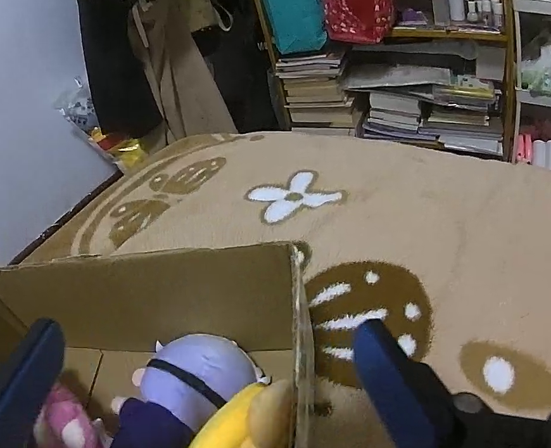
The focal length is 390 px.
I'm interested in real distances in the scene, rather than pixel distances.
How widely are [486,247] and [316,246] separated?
157 mm

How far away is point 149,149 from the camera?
117.2 cm

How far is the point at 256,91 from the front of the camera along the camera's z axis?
121.1cm

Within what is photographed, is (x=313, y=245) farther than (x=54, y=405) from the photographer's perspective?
Yes

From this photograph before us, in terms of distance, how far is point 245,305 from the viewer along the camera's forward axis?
23.2cm

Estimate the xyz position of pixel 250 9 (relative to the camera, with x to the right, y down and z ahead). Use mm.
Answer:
(-56, -665, 1089)

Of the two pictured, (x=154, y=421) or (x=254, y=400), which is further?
(x=154, y=421)

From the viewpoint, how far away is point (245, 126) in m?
1.25

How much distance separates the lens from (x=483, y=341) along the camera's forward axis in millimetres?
245

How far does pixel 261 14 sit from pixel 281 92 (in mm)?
244

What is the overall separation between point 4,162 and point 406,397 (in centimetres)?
124.4

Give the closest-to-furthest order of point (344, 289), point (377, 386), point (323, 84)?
point (377, 386), point (344, 289), point (323, 84)

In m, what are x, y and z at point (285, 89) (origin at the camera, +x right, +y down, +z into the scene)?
(0.039, -0.391, 1.095)

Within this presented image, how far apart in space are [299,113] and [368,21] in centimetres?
37.4

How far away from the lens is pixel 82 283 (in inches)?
9.01

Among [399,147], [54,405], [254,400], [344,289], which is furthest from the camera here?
[399,147]

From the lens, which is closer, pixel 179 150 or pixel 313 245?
pixel 313 245

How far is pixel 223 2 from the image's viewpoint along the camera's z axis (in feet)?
3.48

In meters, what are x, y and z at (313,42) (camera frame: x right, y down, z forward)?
(0.116, -0.478, 0.959)

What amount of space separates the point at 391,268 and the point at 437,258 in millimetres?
43

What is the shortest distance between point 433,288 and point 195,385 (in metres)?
0.19

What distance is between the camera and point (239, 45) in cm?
111.1

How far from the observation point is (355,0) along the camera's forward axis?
808 mm
